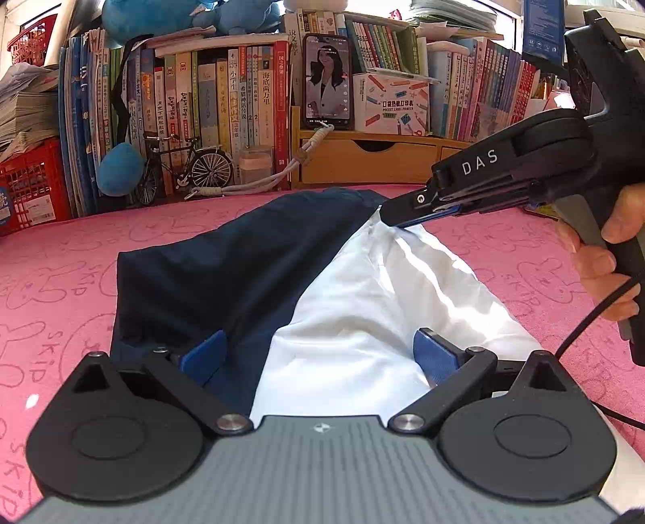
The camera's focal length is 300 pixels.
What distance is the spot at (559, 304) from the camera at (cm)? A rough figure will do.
22 centimetres
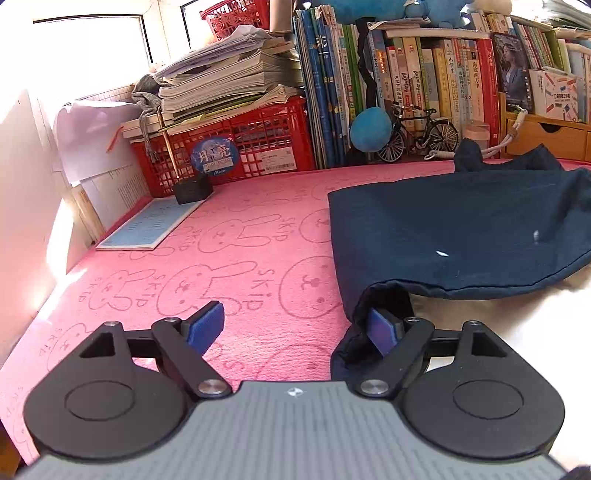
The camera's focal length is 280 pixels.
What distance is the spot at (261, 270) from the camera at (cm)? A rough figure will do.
26 centimetres
